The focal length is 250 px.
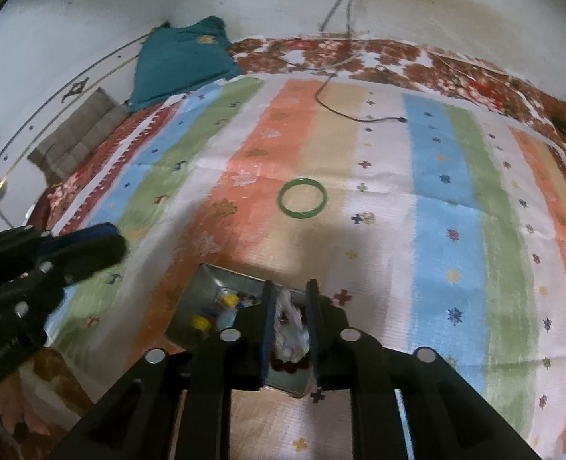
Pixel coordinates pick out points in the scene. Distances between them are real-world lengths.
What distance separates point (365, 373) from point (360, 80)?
727 millimetres

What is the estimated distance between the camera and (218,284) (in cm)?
27.0

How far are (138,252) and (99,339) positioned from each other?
0.493 feet

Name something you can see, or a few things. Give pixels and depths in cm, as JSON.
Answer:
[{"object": "metal tray", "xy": [199, 292], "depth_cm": 24.3}]

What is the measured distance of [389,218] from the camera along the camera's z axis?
1.027 ft

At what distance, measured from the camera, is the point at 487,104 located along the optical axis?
19.08 inches

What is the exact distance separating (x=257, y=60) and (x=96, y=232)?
0.876 meters

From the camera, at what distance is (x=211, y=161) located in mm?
429

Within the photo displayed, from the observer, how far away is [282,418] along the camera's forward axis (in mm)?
190

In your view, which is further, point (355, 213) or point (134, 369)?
point (355, 213)

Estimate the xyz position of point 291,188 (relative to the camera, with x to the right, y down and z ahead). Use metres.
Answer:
(0.013, -0.063, 0.369)

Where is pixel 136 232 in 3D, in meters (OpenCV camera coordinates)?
(-0.246, 0.004, 0.359)

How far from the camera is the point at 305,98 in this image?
529mm

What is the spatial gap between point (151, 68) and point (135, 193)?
0.630 meters

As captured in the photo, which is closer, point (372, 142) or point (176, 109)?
point (372, 142)

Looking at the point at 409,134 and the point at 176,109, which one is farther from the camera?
the point at 176,109

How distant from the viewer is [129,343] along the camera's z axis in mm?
247

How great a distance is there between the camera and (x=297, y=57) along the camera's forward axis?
0.690 m
